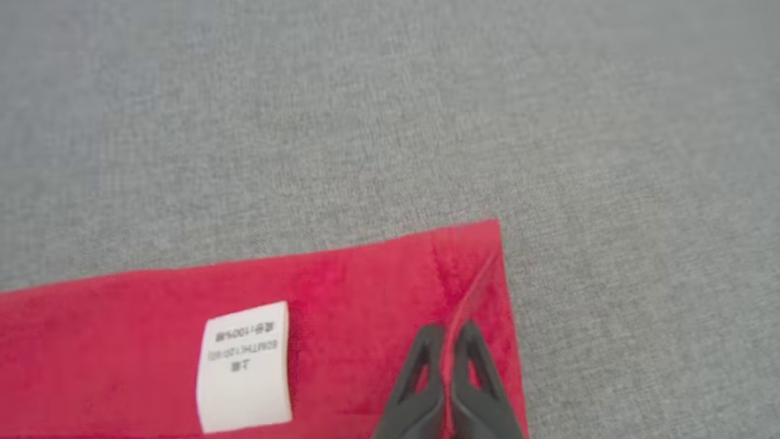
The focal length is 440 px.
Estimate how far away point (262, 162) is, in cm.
14.2
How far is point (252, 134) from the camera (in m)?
0.145
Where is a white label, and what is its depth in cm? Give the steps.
Position in the image: (243, 370)
Edges: (240, 311), (244, 427)
Apparent span = √((244 − 240)² + (427 − 311)²) = 116 px
Physical span ≈ 2.9 cm
Distance from the camera = focal length × physical span ÷ apparent span = 440 × 2.9 ÷ 116 = 11.0 cm
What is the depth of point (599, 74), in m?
0.156
